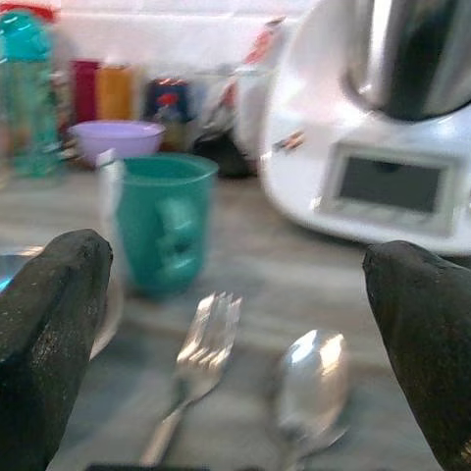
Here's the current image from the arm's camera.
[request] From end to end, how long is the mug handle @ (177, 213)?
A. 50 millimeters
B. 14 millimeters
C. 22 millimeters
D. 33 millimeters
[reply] A.
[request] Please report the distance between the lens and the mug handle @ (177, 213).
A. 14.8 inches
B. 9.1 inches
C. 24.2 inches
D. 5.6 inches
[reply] B.
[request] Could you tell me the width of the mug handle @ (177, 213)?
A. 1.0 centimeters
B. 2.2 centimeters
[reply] B.
